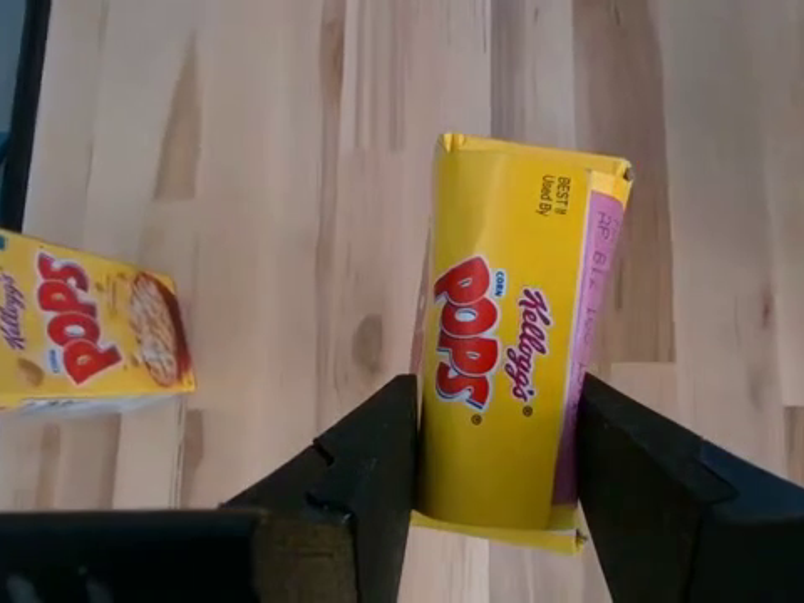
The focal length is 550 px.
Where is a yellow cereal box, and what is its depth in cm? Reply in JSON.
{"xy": [42, 325], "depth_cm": 23.3}
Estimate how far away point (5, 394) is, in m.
0.21
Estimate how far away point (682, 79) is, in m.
0.27
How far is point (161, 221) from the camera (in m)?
0.34
